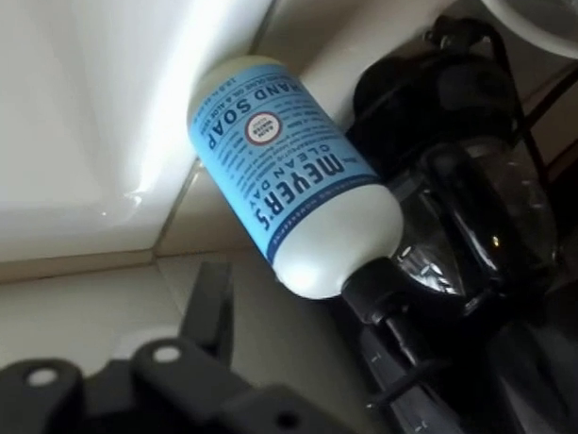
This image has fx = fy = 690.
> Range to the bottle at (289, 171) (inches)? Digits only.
12.3
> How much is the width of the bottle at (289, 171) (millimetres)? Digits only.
64
